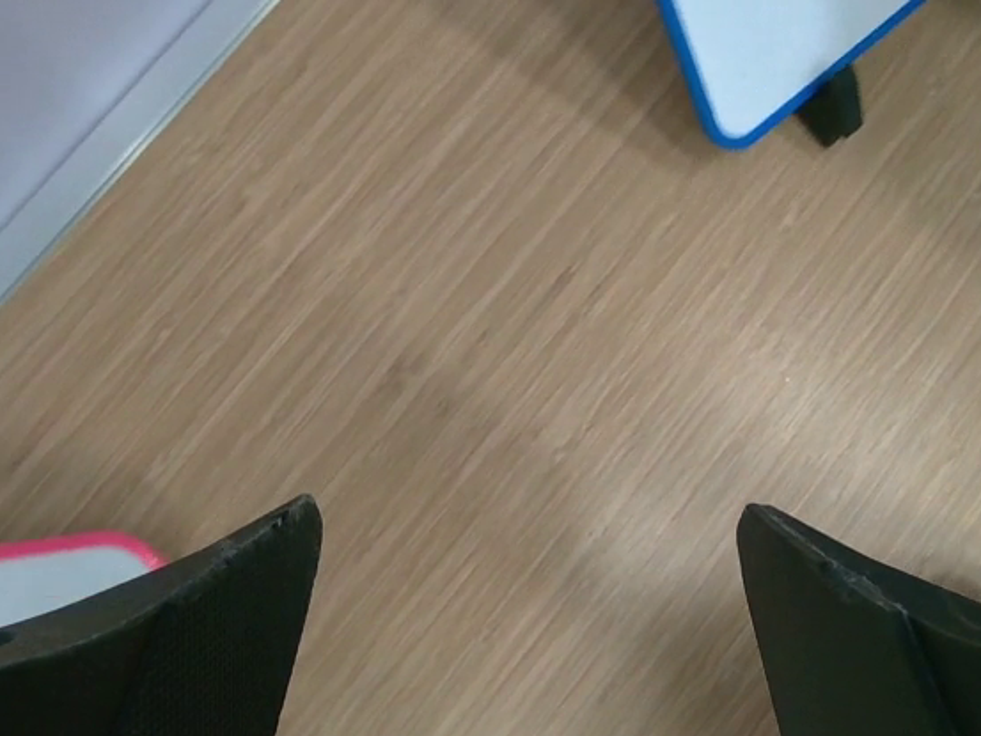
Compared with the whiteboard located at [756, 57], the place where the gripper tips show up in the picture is lower.
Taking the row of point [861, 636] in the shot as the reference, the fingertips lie above it.
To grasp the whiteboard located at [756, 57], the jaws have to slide right.
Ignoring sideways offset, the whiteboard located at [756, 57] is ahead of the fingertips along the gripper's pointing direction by 235 mm.
